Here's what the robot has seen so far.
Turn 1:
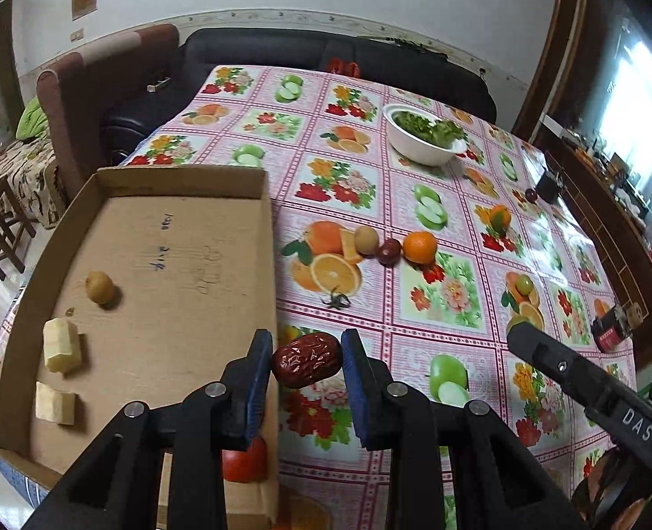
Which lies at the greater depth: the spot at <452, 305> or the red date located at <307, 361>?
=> The spot at <452, 305>
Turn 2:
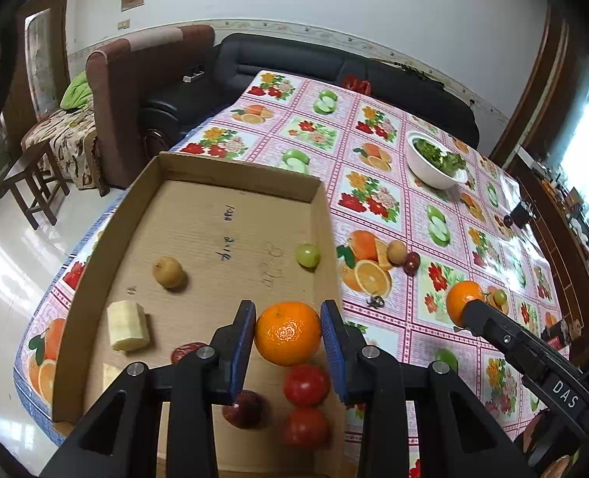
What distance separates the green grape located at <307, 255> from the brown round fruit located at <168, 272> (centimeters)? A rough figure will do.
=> 13 cm
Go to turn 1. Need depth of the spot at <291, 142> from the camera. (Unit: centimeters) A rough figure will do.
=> 37 cm
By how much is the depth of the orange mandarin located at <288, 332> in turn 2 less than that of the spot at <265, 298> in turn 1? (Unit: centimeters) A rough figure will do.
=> 8 cm
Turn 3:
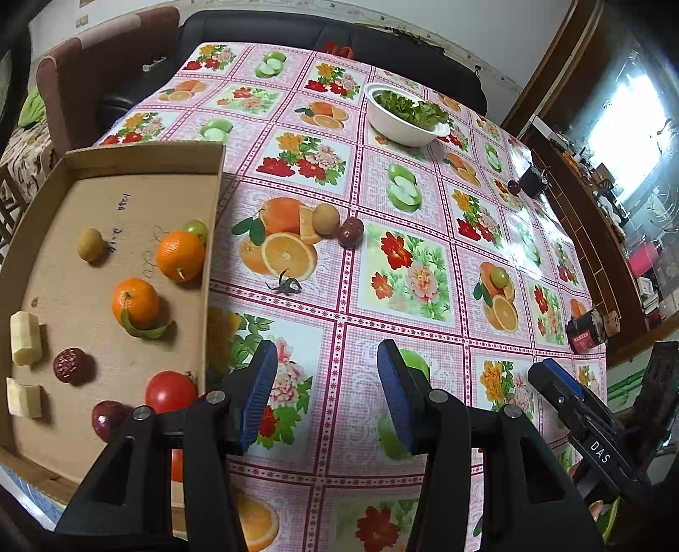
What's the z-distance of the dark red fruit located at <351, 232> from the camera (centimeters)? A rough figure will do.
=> 22 cm
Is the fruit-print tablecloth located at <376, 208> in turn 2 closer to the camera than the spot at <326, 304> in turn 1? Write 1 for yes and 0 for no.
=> 0
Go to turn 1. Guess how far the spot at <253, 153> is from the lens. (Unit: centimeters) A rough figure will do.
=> 34 cm
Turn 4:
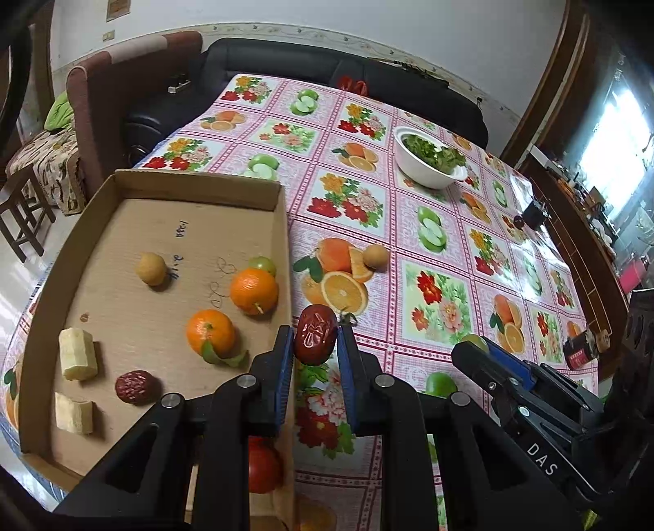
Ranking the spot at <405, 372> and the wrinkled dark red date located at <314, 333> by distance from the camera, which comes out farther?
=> The spot at <405, 372>
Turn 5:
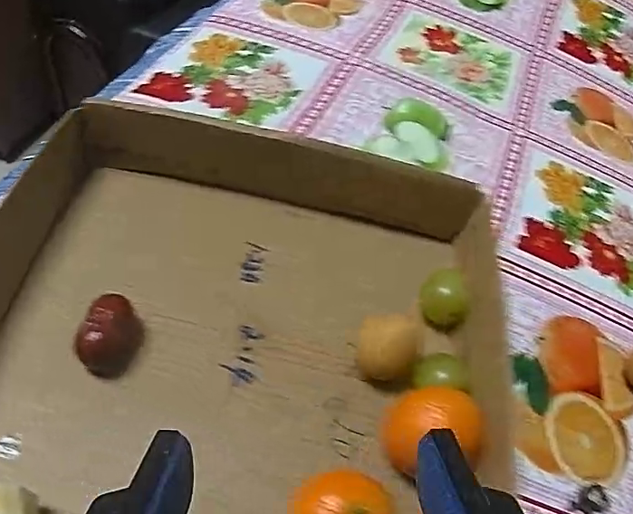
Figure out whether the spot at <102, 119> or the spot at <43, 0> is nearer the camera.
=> The spot at <102, 119>
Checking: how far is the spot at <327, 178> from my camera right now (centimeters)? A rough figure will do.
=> 26 cm
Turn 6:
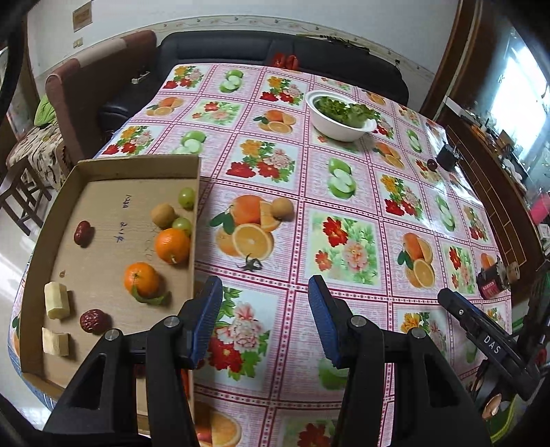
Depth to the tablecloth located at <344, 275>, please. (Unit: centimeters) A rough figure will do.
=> 23 cm
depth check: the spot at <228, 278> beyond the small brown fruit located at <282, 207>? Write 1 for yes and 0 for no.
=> 0
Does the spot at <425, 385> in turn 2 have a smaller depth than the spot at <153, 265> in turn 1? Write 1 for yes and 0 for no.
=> 1
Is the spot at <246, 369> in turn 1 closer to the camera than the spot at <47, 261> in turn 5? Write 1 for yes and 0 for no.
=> 1
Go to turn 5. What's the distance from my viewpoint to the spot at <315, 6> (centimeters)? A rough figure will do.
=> 41 cm
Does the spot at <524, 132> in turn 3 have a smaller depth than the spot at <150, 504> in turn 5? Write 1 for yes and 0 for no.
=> 0
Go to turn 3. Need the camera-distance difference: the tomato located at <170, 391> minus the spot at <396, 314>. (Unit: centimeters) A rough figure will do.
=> -10 cm
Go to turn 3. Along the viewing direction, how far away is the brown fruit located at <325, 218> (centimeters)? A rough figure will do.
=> 22 cm
